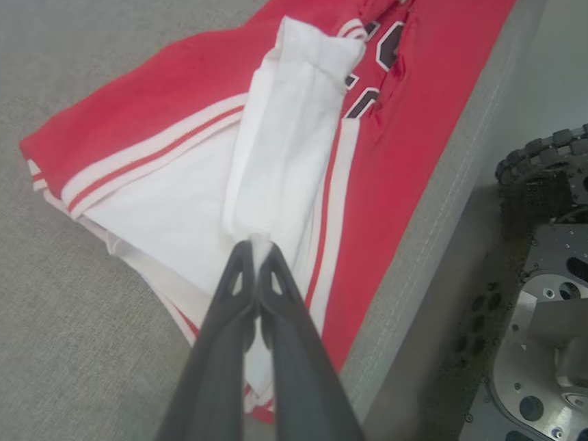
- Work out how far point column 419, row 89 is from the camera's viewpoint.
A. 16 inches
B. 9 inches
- B.
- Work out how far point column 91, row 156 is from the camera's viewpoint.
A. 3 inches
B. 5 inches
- B.
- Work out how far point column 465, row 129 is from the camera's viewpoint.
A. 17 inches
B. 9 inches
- B.
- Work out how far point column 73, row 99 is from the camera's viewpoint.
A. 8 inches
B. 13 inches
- A.
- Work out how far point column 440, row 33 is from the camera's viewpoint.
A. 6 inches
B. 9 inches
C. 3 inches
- B.
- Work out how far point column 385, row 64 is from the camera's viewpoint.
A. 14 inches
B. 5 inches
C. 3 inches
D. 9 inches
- D.
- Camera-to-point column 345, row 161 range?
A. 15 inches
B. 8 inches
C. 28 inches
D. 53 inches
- B.
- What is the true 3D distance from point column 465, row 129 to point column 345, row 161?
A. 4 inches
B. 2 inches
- A.
